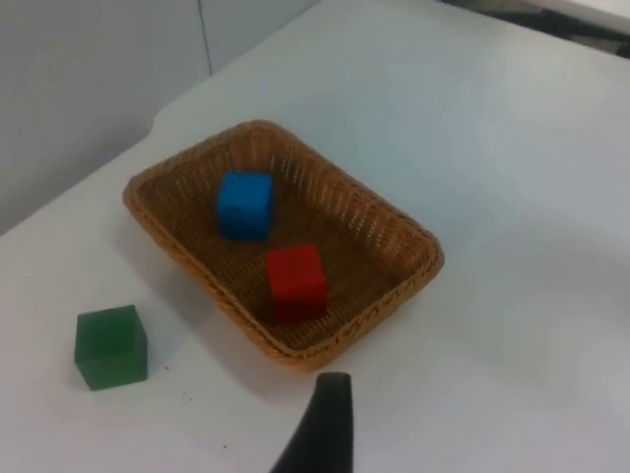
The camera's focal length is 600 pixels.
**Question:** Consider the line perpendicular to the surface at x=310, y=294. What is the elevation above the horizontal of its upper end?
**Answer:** 2 deg

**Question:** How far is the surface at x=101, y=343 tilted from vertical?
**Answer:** 88 deg

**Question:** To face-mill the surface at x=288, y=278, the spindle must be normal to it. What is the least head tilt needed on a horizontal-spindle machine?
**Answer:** 88 deg

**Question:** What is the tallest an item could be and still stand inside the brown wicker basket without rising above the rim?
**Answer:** 5.6 centimetres

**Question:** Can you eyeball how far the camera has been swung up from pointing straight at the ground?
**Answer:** 43 deg

